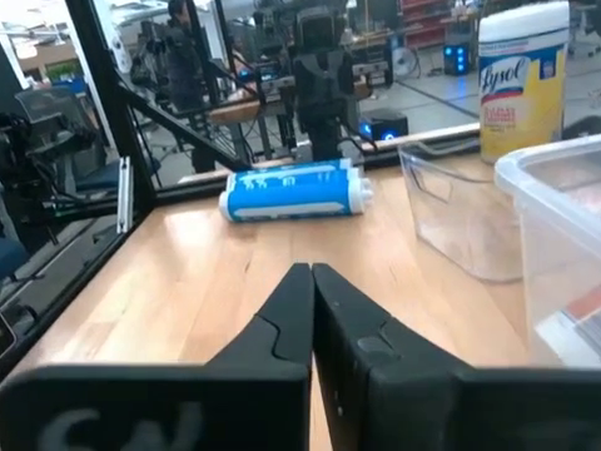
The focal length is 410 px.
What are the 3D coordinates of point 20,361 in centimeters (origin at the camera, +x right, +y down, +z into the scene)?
(-29.5, 14.3, 40.2)

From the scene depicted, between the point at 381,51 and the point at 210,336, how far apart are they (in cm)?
42.8

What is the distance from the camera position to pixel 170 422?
3.5cm

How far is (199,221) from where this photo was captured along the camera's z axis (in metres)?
0.673

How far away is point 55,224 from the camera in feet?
2.647

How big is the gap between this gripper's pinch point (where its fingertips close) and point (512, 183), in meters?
0.173

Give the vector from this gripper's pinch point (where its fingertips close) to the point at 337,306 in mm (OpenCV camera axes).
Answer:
(6, -2, -27)

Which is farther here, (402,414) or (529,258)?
(529,258)

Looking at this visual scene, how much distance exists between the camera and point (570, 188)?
0.869ft

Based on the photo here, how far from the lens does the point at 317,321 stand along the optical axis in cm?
9.1

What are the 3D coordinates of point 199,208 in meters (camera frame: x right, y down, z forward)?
(-0.185, -0.031, 0.732)

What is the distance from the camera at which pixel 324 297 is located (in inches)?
3.45

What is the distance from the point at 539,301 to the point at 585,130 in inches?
20.29

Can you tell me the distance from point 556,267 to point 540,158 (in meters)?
0.066

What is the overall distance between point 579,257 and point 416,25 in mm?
5057

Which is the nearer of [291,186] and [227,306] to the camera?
[227,306]

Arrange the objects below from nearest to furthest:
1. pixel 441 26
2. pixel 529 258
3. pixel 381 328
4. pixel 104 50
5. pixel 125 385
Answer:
pixel 125 385 → pixel 381 328 → pixel 529 258 → pixel 104 50 → pixel 441 26

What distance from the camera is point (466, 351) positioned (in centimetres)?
32.4

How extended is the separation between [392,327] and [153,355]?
1.173 ft

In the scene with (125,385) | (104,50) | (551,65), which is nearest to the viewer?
(125,385)

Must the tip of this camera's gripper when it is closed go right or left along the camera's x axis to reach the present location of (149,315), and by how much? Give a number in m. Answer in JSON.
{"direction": "left", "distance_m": 0.169}

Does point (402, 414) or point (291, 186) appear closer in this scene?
point (402, 414)

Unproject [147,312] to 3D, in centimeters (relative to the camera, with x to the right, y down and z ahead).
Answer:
(-17.3, 9.8, 44.6)

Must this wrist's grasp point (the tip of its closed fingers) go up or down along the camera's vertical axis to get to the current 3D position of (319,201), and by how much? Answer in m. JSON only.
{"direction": "up", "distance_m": 0.053}

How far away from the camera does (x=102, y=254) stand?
0.617 m

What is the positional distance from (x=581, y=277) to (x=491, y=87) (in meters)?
0.473

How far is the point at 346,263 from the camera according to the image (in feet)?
1.543
